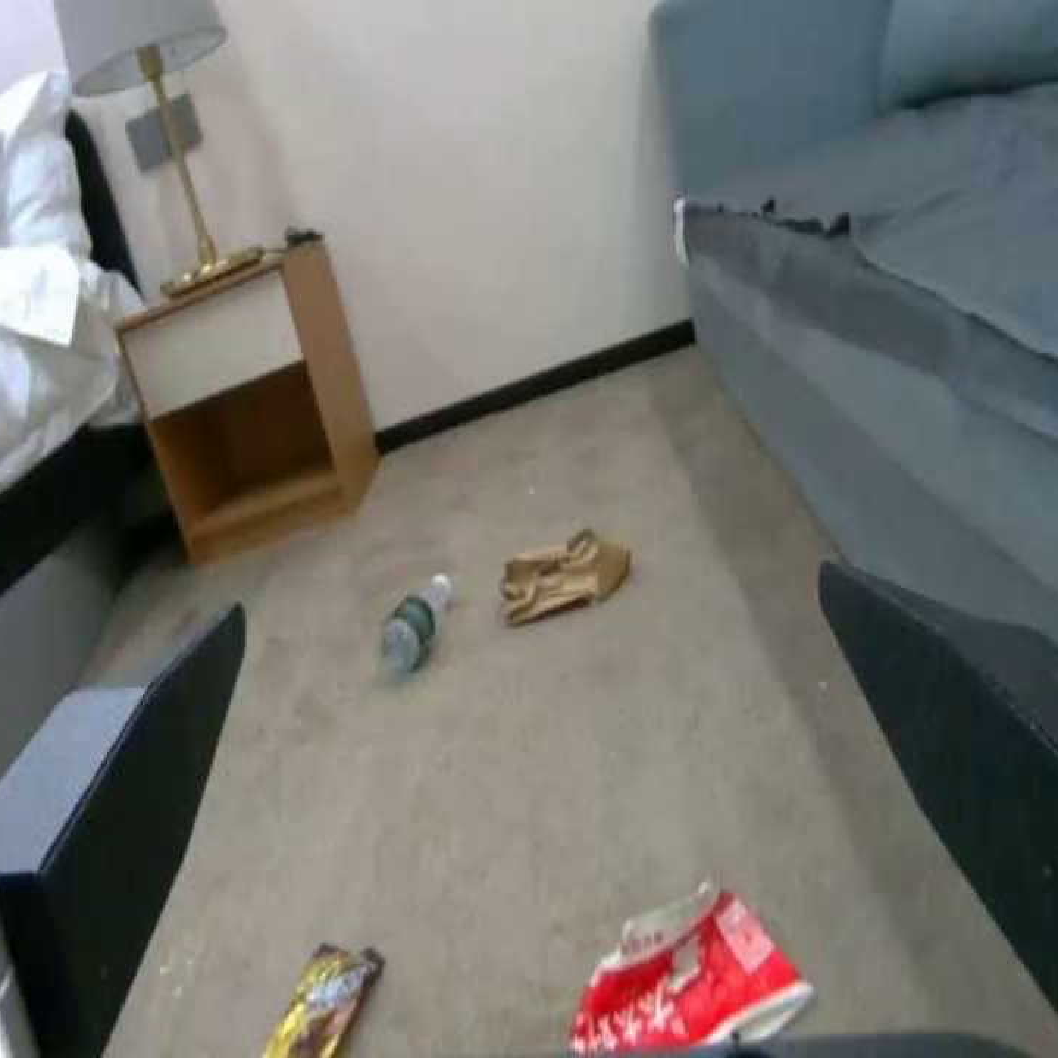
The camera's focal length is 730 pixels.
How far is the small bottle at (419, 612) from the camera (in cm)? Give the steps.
Real size: about 15.4 cm
Endpoints: (391, 670), (438, 575)
Apparent size = sqrt((438 - 391)^2 + (670 - 575)^2) = 106 px
Distance = focal length * real size / apparent size = 730 * 15.4 / 106 = 106.1 cm
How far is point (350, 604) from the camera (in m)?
1.238
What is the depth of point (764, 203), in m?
0.874
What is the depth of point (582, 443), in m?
1.475
